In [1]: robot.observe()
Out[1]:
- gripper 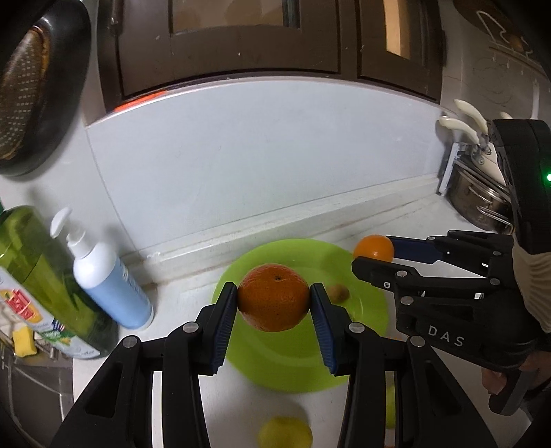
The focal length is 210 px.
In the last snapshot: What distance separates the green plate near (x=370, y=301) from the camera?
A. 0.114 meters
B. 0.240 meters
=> B. 0.240 meters
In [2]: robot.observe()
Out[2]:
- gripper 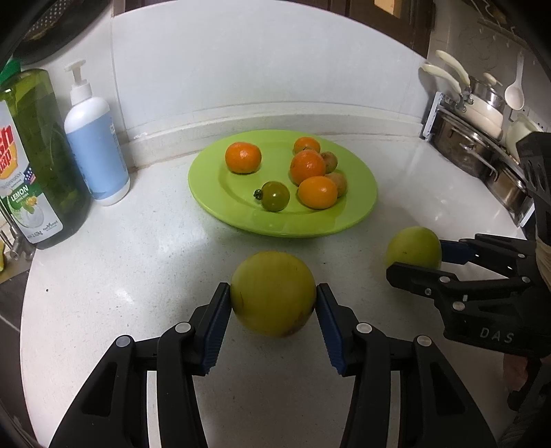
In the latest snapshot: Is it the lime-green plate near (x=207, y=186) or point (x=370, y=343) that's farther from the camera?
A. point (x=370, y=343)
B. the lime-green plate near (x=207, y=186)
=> B. the lime-green plate near (x=207, y=186)
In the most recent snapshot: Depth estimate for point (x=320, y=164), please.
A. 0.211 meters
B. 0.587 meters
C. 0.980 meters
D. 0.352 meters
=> A. 0.211 meters
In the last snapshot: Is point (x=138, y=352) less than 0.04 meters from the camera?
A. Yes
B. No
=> B. No
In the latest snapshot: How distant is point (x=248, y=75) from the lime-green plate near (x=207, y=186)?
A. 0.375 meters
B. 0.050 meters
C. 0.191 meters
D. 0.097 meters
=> C. 0.191 meters
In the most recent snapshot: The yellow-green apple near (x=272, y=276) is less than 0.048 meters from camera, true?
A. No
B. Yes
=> A. No
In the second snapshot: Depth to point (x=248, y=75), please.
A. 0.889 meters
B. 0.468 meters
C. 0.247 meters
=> C. 0.247 meters
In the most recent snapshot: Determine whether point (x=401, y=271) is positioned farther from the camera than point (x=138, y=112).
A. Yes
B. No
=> B. No
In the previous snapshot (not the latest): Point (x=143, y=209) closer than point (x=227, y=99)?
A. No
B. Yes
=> A. No
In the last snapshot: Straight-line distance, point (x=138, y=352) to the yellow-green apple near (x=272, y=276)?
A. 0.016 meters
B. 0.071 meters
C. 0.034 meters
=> B. 0.071 meters
